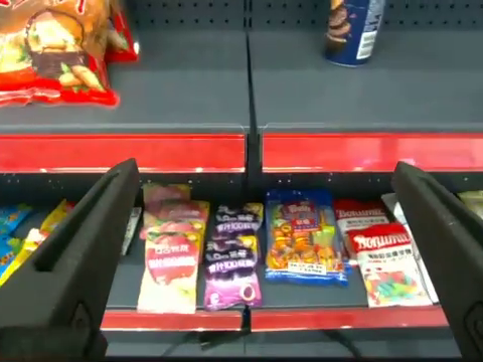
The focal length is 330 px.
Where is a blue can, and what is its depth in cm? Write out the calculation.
Pixel: (356, 16)
Edges: (328, 29), (376, 34)
Apparent span = sqrt((376 - 328)^2 + (34 - 29)^2) = 48 px
Actual span: about 5.9 cm
Depth = focal length * actual span / apparent span = 330 * 5.9 / 48 = 40.6 cm
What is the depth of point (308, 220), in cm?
70.2
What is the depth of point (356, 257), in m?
0.657
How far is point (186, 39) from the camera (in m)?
0.504
